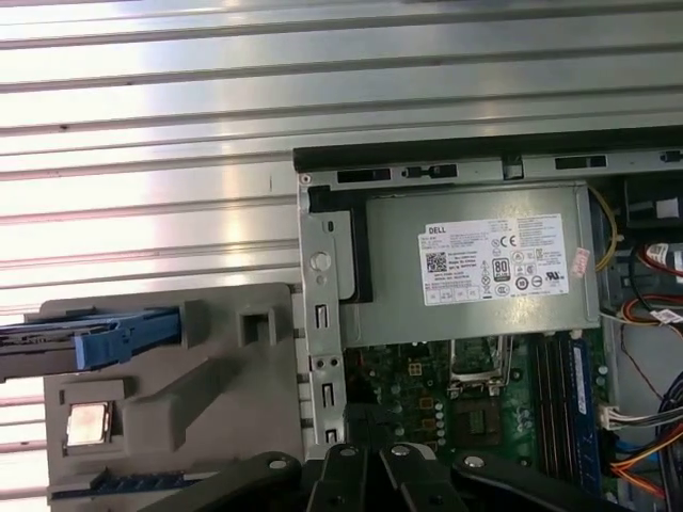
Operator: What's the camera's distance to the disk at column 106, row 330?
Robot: Approximately 23.1 centimeters.
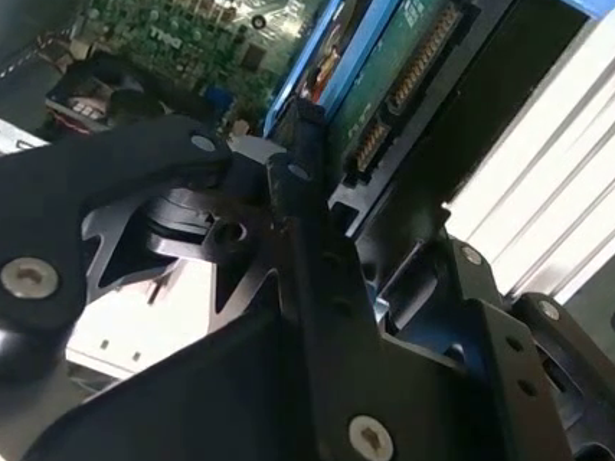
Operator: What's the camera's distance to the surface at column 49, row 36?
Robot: Approximately 41.0 centimeters.
